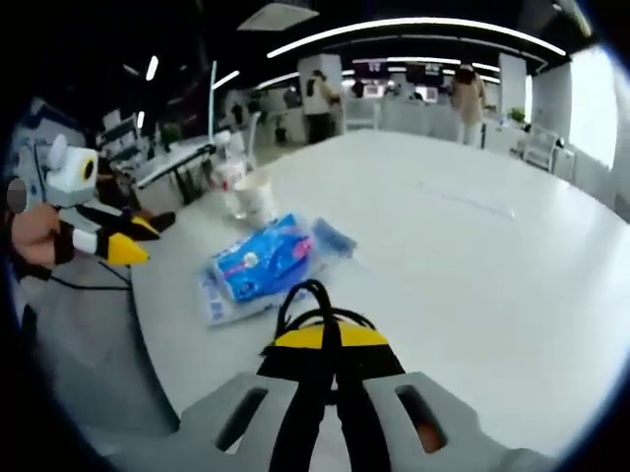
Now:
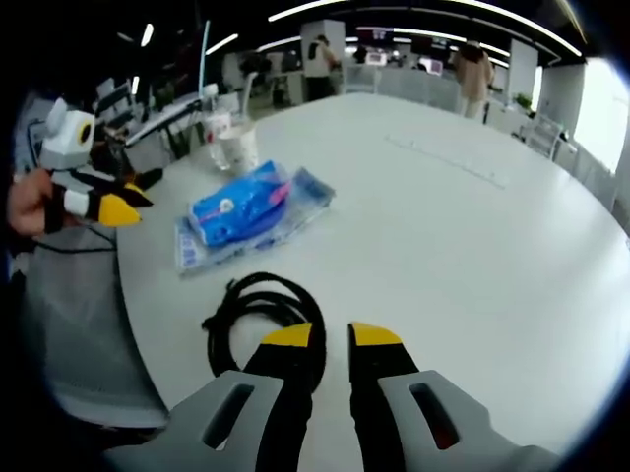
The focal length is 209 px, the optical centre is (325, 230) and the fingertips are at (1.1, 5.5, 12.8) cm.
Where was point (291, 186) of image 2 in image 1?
[312, 239]
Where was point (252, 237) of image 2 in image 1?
[279, 292]
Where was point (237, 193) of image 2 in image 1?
[260, 246]
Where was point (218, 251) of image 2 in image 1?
[245, 305]
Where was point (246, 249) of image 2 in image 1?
[275, 304]
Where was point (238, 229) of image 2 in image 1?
[265, 284]
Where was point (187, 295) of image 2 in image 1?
[217, 347]
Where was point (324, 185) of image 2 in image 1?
[345, 237]
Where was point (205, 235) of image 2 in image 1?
[231, 289]
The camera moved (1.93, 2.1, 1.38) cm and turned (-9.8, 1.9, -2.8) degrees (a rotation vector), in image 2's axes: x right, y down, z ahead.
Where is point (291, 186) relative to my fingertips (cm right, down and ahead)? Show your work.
Match in image 1: (312, 239)
Lens distortion: too large to triangulate
Depth by eye ≈ 29.2 cm
Right of the camera ≈ -4.8 cm
Down from the camera ≈ -6.3 cm
From the fingertips = (right, down, depth) - fingertips = (-4.8, -6.3, 29.2) - (1.1, 5.5, 12.8) = (-5.9, -11.8, 16.4) cm
Between the fingers? no
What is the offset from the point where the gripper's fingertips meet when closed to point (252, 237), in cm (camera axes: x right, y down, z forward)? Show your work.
Match in image 1: (279, 292)
Lens distortion: too large to triangulate
Depth by eye ≈ 23.3 cm
Right of the camera ≈ -8.5 cm
Down from the camera ≈ 0.8 cm
From the fingertips = (right, down, depth) - fingertips = (-8.5, 0.8, 23.3) - (1.1, 5.5, 12.8) = (-9.6, -4.7, 10.5) cm
Between the fingers? no
